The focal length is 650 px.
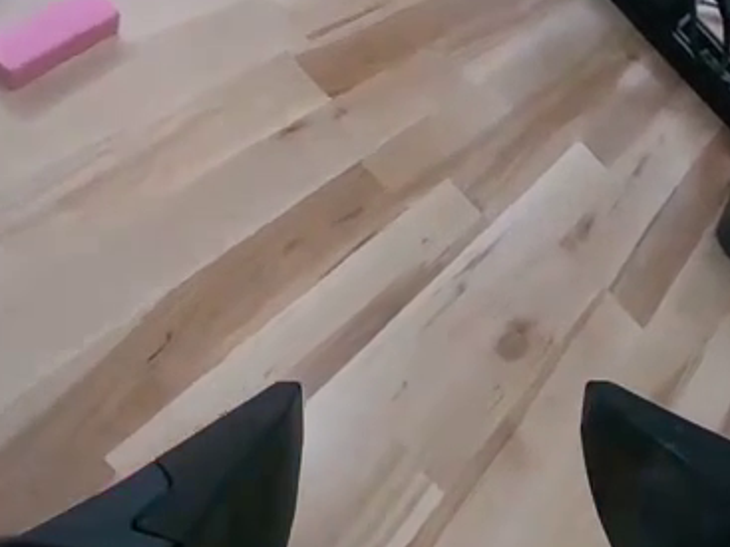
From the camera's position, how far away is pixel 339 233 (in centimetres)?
38.7

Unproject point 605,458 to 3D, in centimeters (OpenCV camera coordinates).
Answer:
(3.6, 2.7, 9.3)

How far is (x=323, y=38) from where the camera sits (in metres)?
0.454

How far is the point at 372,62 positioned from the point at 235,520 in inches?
16.96

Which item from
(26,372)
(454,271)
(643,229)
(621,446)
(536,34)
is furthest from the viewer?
(536,34)

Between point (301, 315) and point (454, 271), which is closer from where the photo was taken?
point (301, 315)

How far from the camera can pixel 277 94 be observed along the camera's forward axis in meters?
0.414

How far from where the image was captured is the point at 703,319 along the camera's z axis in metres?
0.495

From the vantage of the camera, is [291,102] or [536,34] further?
[536,34]

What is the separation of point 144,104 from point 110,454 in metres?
0.195

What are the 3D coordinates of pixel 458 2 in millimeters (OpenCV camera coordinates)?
(78, -223, 537)

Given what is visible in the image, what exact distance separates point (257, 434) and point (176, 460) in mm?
11

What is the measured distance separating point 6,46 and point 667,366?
45.5cm

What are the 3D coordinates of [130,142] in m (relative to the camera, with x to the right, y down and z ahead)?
(-0.127, -0.071, 0.357)

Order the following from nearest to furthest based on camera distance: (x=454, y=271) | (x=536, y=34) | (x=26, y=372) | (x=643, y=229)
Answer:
(x=26, y=372)
(x=454, y=271)
(x=643, y=229)
(x=536, y=34)

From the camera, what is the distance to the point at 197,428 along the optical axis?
1.001 ft

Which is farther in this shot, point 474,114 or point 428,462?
point 474,114

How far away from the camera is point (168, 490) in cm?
6.7

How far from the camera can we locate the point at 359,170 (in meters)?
0.414

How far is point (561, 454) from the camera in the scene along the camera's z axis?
15.12 inches

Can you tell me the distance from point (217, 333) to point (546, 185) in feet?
0.917

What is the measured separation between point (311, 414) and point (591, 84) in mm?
410

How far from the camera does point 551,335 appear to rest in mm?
422
